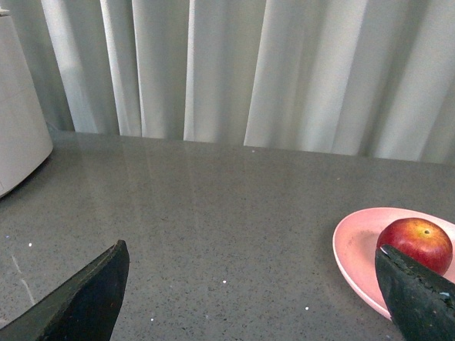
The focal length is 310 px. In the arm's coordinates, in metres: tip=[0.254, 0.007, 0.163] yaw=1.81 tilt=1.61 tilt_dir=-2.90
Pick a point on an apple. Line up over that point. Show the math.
Apple: at (417, 238)
Spot straight below the gripper: below the image
Error right in the image ≈ 0.227 m
Error up in the image ≈ 0.210 m
Image right, in the arm's axes = (cos(yaw), sin(yaw)) = (cos(1.81), sin(1.81)) = (-0.237, 0.972)
Image up, in the arm's axes = (-sin(yaw), cos(yaw)) = (-0.972, -0.237)
Move = error right × image right + error up × image up = 0.227 × (-0.237, 0.972) + 0.210 × (-0.972, -0.237) = (-0.258, 0.171) m
Goal = tip + move = (0.254, 0.007) + (-0.258, 0.171) = (-0.004, 0.178) m
Length of the move = √((-0.258)² + 0.171²) = 0.310 m
Lined up already (within 0.02 m)? 0.310 ≥ 0.02, so no
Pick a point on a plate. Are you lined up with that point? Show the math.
Plate: at (357, 231)
Spot straight below the gripper: below the image
Error right in the image ≈ 0.204 m
Error up in the image ≈ 0.299 m
Image right, in the arm's axes = (cos(yaw), sin(yaw)) = (cos(1.81), sin(1.81)) = (-0.237, 0.972)
Image up, in the arm's axes = (-sin(yaw), cos(yaw)) = (-0.972, -0.237)
Move = error right × image right + error up × image up = 0.204 × (-0.237, 0.972) + 0.299 × (-0.972, -0.237) = (-0.339, 0.127) m
Goal = tip + move = (0.254, 0.007) + (-0.339, 0.127) = (-0.085, 0.134) m
Length of the move = √((-0.339)² + 0.127²) = 0.362 m
Lined up (within 0.02 m)? 0.362 ≥ 0.02, so no
